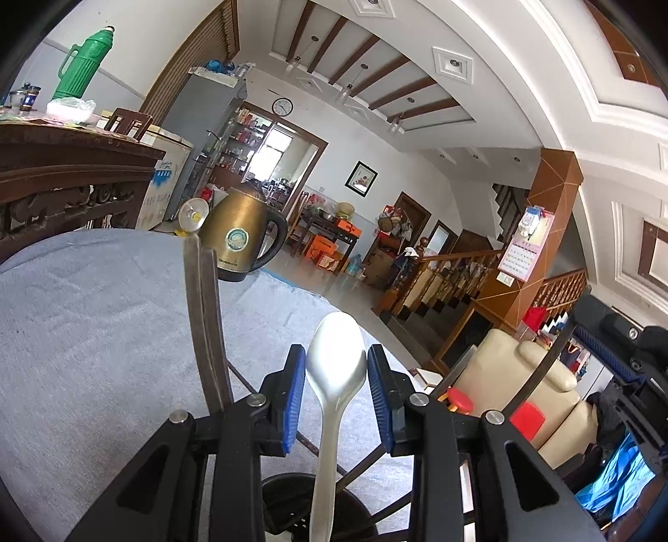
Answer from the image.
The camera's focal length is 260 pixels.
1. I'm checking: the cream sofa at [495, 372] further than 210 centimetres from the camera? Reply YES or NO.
NO.
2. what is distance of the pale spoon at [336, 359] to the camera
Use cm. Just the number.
13
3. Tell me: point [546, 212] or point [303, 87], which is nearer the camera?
point [546, 212]
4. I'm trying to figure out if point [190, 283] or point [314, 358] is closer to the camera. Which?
point [190, 283]
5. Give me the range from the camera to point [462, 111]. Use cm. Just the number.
219
